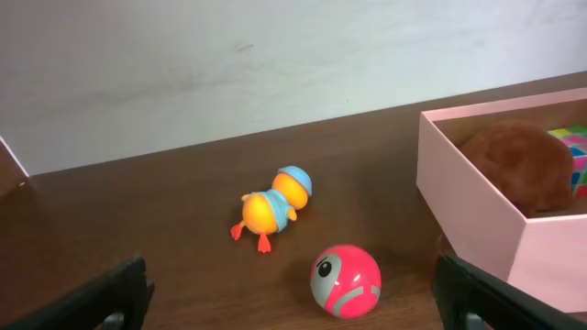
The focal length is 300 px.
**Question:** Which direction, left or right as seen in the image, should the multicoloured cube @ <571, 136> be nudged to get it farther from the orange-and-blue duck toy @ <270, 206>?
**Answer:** Right

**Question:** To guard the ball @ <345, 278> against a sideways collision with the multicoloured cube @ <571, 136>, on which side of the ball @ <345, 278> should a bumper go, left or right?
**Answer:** Right

